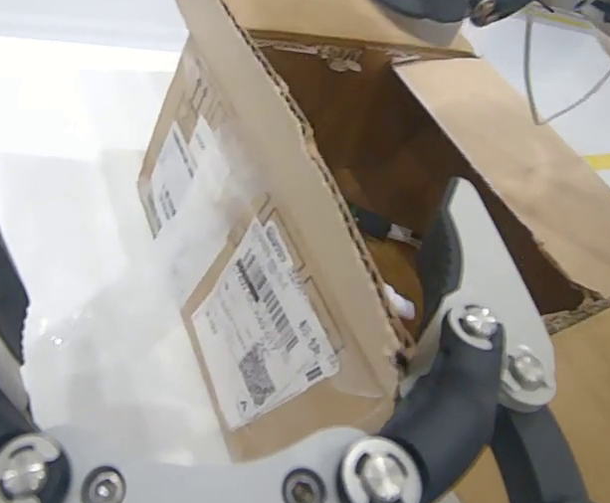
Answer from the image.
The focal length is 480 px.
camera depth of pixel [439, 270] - 11.5 centimeters.
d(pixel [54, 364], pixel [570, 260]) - 32.7 centimeters.
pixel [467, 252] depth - 11.2 centimeters.
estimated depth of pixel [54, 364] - 29.0 centimeters.
